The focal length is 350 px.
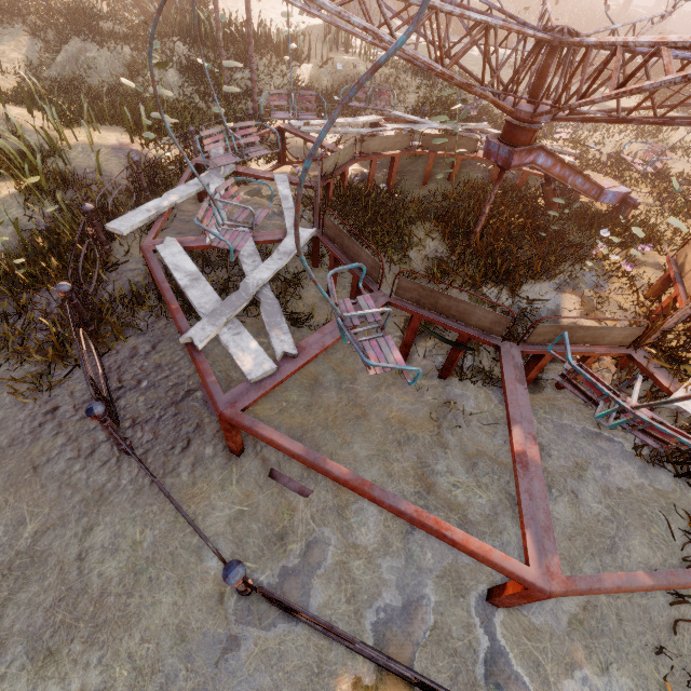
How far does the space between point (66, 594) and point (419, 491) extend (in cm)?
349

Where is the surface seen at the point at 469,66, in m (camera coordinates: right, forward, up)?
(6.47, 18.08, 14.60)

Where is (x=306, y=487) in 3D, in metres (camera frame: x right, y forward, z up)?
(-0.45, 3.95, -1.62)

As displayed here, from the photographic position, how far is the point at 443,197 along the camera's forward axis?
874 cm

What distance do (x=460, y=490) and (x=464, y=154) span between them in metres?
8.51

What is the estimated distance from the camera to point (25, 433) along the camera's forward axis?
12.9 ft

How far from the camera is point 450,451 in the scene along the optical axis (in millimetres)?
4496

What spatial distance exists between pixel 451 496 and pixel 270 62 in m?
16.2

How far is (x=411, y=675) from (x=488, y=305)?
17.0ft

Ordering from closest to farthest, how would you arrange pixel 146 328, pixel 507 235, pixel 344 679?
pixel 344 679, pixel 146 328, pixel 507 235

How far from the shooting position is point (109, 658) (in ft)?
9.28

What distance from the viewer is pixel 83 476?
146 inches

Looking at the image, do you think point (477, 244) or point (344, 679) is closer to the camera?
point (344, 679)

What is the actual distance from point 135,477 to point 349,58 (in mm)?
19340

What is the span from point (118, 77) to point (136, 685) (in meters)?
16.4

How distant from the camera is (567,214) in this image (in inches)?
334

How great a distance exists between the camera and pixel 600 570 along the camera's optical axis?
3.62 metres

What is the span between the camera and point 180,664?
9.37 ft

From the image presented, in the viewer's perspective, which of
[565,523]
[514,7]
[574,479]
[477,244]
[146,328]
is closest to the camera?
[565,523]

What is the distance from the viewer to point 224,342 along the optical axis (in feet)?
12.8

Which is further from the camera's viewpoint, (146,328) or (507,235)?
(507,235)

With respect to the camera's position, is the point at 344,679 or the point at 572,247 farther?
the point at 572,247

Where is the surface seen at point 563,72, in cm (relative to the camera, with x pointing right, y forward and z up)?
(255, 404, 319)
